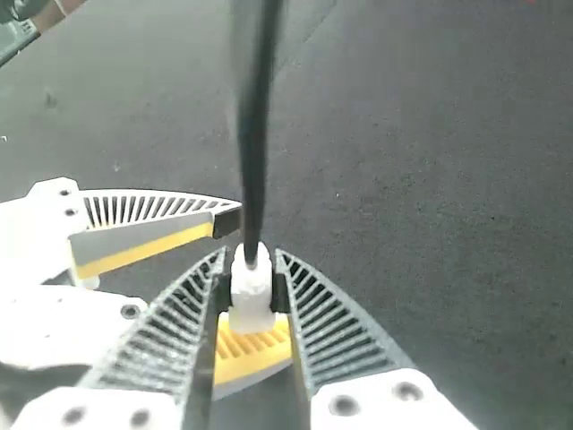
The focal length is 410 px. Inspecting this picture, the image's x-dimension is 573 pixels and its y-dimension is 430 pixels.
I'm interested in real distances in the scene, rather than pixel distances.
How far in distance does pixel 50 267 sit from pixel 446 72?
30.2 cm

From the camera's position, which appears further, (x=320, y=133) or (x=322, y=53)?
(x=322, y=53)

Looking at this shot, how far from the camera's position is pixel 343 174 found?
28.6 centimetres

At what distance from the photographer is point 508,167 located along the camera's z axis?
25.6cm

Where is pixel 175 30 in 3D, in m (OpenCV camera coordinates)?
(-0.123, -0.208, 0.473)

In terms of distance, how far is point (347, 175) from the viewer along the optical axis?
28.5cm

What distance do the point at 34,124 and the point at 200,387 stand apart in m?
0.436

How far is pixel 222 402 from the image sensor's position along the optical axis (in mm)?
216

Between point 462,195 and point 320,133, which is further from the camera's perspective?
point 320,133

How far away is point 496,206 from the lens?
0.795ft

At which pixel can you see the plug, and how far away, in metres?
[251,296], 0.119 metres

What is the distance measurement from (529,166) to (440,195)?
0.186ft

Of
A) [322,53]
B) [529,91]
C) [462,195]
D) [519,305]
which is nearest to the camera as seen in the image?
[519,305]

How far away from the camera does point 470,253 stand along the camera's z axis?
0.230 m

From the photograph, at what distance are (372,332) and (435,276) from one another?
5.86 inches

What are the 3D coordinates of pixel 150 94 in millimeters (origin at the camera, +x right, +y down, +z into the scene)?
(-130, -115, 408)

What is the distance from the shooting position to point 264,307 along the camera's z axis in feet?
0.403

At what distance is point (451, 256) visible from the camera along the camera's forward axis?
9.10 inches
